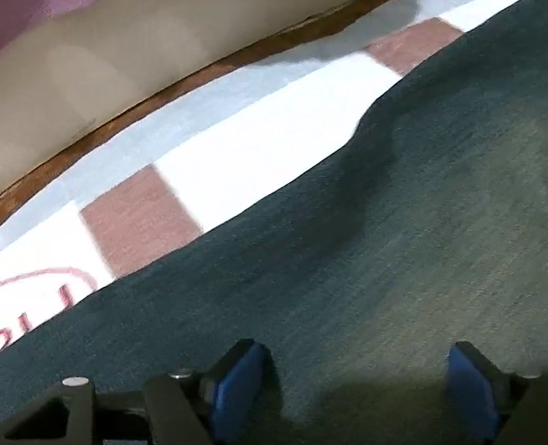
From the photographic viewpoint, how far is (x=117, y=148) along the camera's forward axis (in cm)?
25.5

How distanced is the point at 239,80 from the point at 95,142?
0.09 m

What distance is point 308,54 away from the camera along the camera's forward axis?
0.918 ft

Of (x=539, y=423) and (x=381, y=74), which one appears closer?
(x=539, y=423)

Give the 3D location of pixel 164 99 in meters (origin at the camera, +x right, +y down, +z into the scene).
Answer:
(-0.065, -0.071, 0.274)

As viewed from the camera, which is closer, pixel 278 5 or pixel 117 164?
pixel 117 164

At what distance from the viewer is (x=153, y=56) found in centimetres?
26.2

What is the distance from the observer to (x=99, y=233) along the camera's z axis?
0.22 meters

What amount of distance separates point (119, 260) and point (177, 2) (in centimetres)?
14.3

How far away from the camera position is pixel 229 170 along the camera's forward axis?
9.12 inches

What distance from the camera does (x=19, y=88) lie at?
8.71 inches

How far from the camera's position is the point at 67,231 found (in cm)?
22.6

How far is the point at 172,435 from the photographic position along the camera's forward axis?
3.12 inches

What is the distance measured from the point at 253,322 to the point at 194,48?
0.18 metres

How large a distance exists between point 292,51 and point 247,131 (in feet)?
0.23

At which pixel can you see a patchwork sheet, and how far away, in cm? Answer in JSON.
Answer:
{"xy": [139, 179], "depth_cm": 23.8}

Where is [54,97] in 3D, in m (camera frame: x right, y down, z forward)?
(-0.121, -0.067, 0.239)

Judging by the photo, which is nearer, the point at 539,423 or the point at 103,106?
the point at 539,423

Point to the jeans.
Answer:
(507, 205)
